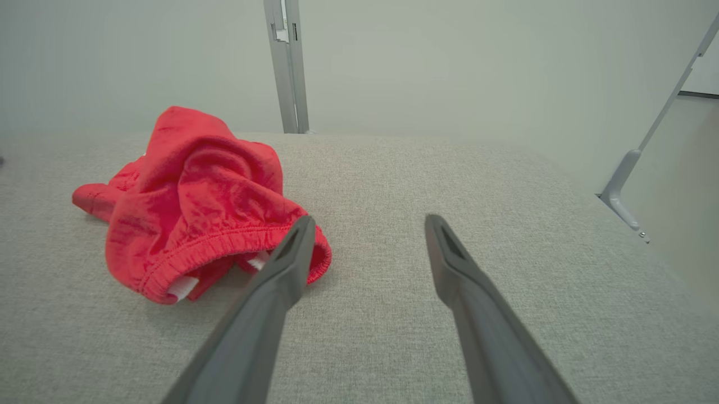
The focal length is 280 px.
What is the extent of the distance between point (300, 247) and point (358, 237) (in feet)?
0.55

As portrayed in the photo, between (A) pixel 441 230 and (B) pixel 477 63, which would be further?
(B) pixel 477 63

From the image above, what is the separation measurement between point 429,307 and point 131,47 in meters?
0.83

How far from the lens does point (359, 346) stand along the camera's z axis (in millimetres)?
187

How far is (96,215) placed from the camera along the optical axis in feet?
0.84

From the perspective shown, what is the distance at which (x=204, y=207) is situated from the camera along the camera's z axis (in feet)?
0.58

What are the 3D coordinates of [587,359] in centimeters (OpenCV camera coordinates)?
(16.2, 11.1, 18.5)

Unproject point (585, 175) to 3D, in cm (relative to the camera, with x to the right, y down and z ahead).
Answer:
(70.3, -8.1, 82.3)

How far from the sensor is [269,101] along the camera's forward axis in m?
0.69

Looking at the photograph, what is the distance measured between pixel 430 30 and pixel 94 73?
81.1 centimetres

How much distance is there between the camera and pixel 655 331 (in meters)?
0.20

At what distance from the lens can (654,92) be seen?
0.67 m

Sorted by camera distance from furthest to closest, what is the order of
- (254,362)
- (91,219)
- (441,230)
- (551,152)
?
(551,152) → (91,219) → (441,230) → (254,362)

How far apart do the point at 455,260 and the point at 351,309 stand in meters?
0.14

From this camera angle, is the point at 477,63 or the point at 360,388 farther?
the point at 477,63

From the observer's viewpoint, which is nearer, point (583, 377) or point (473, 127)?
point (583, 377)

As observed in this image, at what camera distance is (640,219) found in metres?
0.84

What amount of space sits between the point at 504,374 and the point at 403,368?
140 mm

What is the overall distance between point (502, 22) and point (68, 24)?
973 millimetres

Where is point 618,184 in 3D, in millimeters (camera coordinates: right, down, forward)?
(840, -58, 849)

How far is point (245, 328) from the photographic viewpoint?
0.07m

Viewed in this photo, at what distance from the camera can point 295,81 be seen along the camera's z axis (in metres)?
0.66

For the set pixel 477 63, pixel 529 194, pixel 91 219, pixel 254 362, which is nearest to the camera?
pixel 254 362
